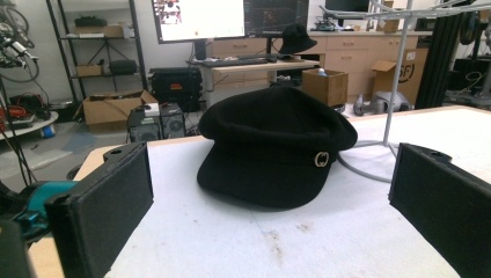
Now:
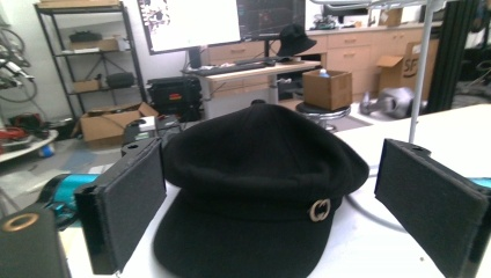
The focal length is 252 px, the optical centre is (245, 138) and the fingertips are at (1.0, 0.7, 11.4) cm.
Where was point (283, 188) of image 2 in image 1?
[297, 139]
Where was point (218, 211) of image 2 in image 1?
[249, 154]
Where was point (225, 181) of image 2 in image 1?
[258, 133]
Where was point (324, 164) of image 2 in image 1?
[326, 128]
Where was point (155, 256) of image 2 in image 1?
[199, 185]
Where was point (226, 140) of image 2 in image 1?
[253, 110]
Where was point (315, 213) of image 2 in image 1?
[318, 161]
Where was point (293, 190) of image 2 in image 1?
[304, 141]
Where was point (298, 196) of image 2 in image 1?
[308, 145]
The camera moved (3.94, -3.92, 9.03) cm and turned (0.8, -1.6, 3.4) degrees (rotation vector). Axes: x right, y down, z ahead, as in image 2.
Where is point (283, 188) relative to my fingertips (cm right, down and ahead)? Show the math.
In image 1: (297, 139)
Lens distortion: small
With the camera's turn undone = (297, 139) rotated by (-0.8, 1.6, -3.4) degrees = (304, 139)
Parallax in y = 139 − 188 = -49 px
Pixels from centre = 139 − 138 = 1 px
Depth = (focal length × move down − pixels from centre × move ahead) / parallax = (252 × (-3.92) − 1 × 9.03) / (-49) = (-987.84 − 9.03) / (-49) = -996.87 / (-49) = 20.3 cm
Right of the camera = (x − centre x) × depth / focal length = (283 − 245) × 20.3 / 252 = 3.1 cm
Down from the camera = (y − centre y) × depth / focal length = (188 − 138) × 20.3 / 252 = 4.0 cm
From the fingertips = (right, down, depth) − fingertips = (3.1, 4.0, 20.3) − (1.0, 0.7, 11.4) = (2.1, 3.3, 8.9) cm
Between the fingers? no
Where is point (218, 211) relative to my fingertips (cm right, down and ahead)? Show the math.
In image 1: (249, 154)
Lens distortion: small
With the camera's turn undone = (249, 154) rotated by (-0.8, 1.6, -3.4) degrees = (257, 157)
Parallax in y = 157 − 211 = -54 px
Pixels from centre = 157 − 138 = 19 px
Depth = (focal length × move down − pixels from centre × move ahead) / parallax = (252 × (-3.92) − 19 × 9.03) / (-54) = (-987.84 − 171.57) / (-54) = -1159.41 / (-54) = 21.5 cm
Right of the camera = (x − centre x) × depth / focal length = (218 − 245) × 21.5 / 252 = -2.3 cm
Down from the camera = (y − centre y) × depth / focal length = (211 − 138) × 21.5 / 252 = 6.2 cm
From the fingertips = (right, down, depth) − fingertips = (-2.3, 6.2, 21.5) − (1.0, 0.7, 11.4) = (-3.3, 5.5, 10.1) cm
Between the fingers? no
